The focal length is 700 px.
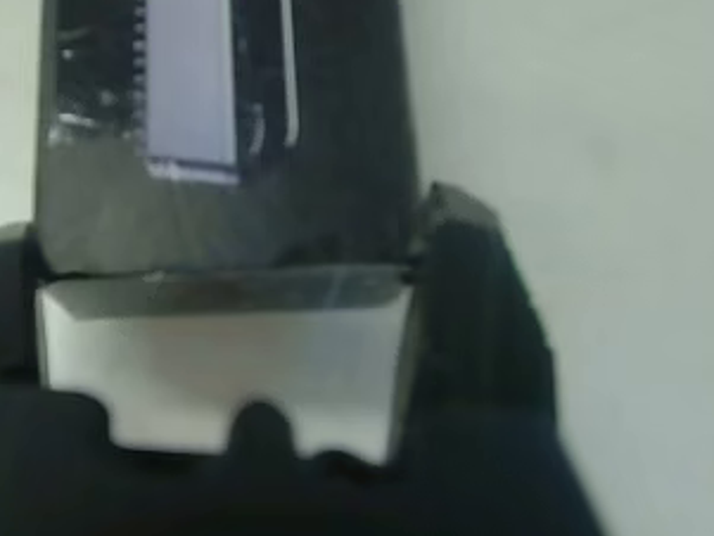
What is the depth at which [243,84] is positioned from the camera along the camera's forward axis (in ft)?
0.327

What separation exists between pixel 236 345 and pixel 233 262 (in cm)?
4.4

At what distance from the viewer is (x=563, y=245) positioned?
15.3 cm

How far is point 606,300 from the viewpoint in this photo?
0.150 meters

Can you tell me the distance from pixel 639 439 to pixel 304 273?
8.0 cm

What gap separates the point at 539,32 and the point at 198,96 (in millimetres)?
98

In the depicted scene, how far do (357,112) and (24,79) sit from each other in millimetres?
85

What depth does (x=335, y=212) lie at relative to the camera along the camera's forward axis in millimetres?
97

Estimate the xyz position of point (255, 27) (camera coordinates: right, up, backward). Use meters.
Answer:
(-0.015, 0.035, -0.102)

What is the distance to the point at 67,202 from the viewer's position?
0.305 feet

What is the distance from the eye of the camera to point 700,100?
170mm

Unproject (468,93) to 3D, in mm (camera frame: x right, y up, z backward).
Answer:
(23, 38, -161)

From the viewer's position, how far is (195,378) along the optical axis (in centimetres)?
12.9

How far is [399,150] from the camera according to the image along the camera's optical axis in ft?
0.331

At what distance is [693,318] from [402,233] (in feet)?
0.266

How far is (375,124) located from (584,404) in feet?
0.238

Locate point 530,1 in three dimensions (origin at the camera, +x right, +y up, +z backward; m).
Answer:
(0.038, 0.061, -0.172)

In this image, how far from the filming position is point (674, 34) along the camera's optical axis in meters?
0.175
